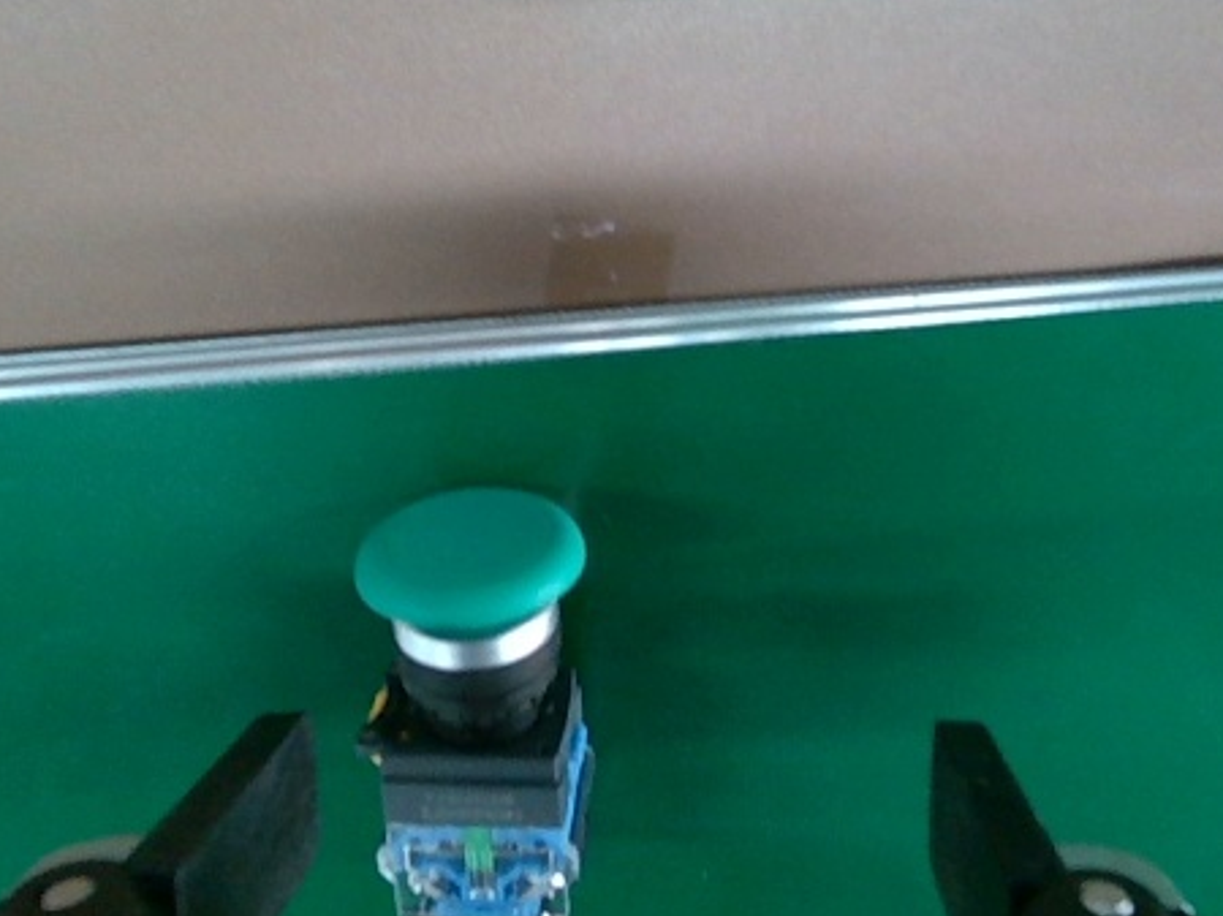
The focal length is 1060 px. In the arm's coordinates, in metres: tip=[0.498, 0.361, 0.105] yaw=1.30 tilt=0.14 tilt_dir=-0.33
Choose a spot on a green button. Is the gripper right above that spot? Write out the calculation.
Green button: pixel (471, 702)
Where the gripper would land: (646, 622)
Error right in the image ~ -0.026 m
Error up in the image ~ 0.004 m
Image right, in the arm's axes = (cos(yaw), sin(yaw)) = (cos(1.30), sin(1.30)) = (0.267, 0.964)
Image up, in the arm's axes = (-sin(yaw), cos(yaw)) = (-0.964, 0.267)
Move = error right * image right + error up * image up = -0.026 * (0.267, 0.964) + 0.004 * (-0.964, 0.267) = (-0.011, -0.024) m
Goal = tip + move = (0.498, 0.361) + (-0.011, -0.024) = (0.487, 0.337) m
Length of the move = sqrt((-0.011)**2 + (-0.024)**2) = 0.026 m
Lined up (within 0.02 m)? 0.026 >= 0.02, so no
